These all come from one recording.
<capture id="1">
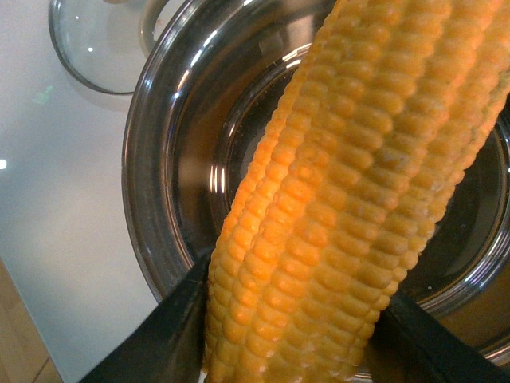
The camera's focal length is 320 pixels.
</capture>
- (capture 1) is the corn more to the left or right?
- Right.
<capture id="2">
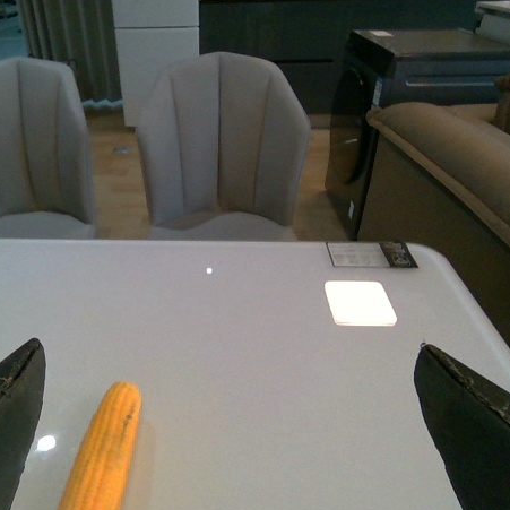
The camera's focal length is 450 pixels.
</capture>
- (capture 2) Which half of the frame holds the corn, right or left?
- Left.
